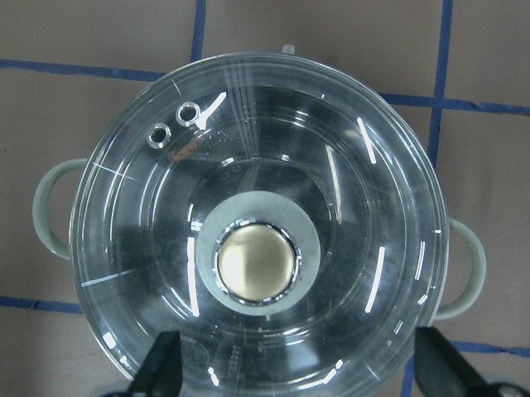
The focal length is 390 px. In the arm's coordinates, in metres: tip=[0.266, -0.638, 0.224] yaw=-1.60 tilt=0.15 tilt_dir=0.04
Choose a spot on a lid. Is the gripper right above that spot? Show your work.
Lid: pixel (258, 215)
Going straight down, the gripper lands at: (282, 265)
Gap right in the image ≈ -0.016 m
Gap up in the image ≈ 0.052 m
Image right, in the arm's axes = (cos(yaw), sin(yaw)) = (cos(-1.60), sin(-1.60)) = (-0.029, -1.000)
Image up, in the arm's axes = (-sin(yaw), cos(yaw)) = (1.000, -0.029)
Move = gap right × image right + gap up × image up = -0.016 × (-0.029, -1.000) + 0.052 × (1.000, -0.029) = (0.052, 0.014) m
Target = tip + move = (0.266, -0.638) + (0.052, 0.014) = (0.318, -0.624) m
Distance to move = √(0.052² + 0.014²) = 0.054 m
Lined up (within 0.02 m)? 0.054 ≥ 0.02, so no
